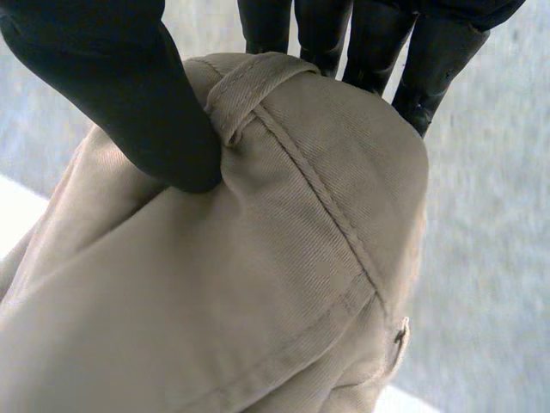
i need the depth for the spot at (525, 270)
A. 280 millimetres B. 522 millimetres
B

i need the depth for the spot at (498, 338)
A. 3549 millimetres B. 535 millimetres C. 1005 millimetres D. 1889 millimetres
B

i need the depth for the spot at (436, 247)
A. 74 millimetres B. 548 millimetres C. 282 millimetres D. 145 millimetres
B

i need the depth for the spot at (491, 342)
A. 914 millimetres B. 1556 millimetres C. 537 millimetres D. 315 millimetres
C

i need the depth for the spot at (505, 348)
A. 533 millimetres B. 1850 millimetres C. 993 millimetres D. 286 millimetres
A

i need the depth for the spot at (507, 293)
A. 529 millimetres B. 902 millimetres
A

